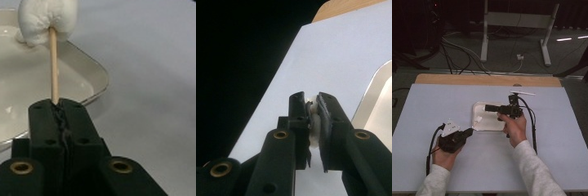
Between the point at x=62, y=153 and the point at x=116, y=109, the one that lies farther from the camera is the point at x=116, y=109.
The point at x=76, y=123 lies at a distance from the point at x=12, y=172 of about 29mm.
In this image, the depth of the point at x=12, y=172 is roughly 66mm.
